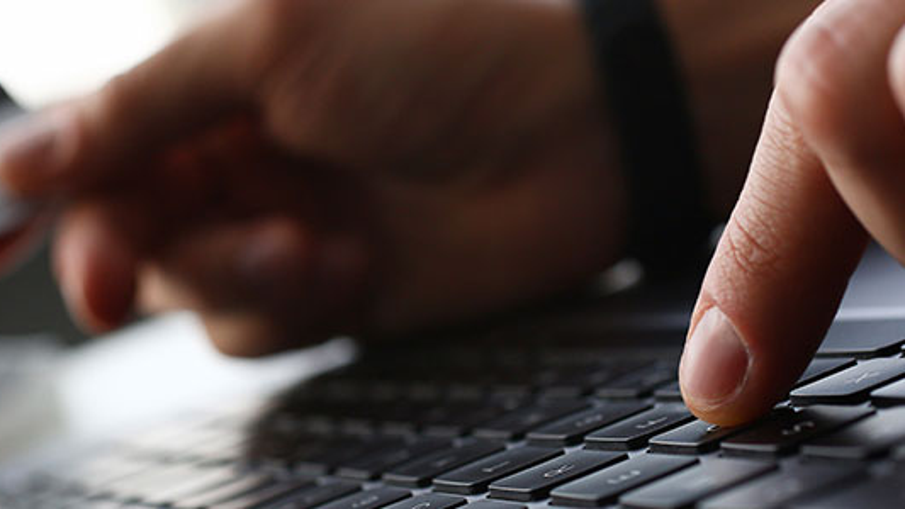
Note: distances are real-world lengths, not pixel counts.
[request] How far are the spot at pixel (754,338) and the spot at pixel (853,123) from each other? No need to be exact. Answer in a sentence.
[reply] The segment joining the spot at pixel (754,338) and the spot at pixel (853,123) has a length of 4 cm.
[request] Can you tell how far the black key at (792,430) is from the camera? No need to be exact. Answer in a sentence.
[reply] The depth at the black key at (792,430) is 22 cm.
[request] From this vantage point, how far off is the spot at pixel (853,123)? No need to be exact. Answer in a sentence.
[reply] The spot at pixel (853,123) lies at roughly 20 cm from the camera.
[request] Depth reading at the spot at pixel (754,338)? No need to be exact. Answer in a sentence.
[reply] The distance between the camera and the spot at pixel (754,338) comes out to 23 cm.
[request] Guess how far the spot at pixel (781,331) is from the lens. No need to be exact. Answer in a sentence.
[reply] The distance from the camera to the spot at pixel (781,331) is 23 cm.
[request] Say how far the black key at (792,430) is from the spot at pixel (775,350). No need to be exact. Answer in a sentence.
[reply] The spot at pixel (775,350) lies at a distance from the black key at (792,430) of about 1 cm.
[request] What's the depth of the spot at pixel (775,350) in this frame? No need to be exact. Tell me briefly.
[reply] The spot at pixel (775,350) sits 23 cm from the camera.
